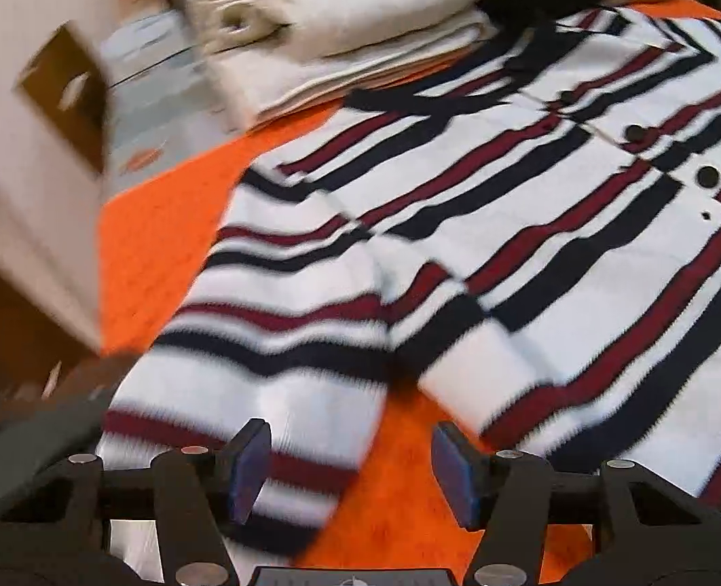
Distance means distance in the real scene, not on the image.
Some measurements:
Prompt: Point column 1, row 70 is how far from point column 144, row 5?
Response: Around 37.9 cm.

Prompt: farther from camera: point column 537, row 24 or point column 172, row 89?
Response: Point column 172, row 89.

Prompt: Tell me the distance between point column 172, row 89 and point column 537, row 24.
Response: Around 44.8 cm.

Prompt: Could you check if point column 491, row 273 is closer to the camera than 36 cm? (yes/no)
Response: Yes.

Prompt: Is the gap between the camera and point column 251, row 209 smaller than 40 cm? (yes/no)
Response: Yes.

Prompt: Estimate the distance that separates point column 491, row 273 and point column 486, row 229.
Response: Around 3.5 cm.

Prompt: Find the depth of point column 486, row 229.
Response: Around 29.2 cm.

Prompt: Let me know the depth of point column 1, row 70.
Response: Around 81.5 cm.

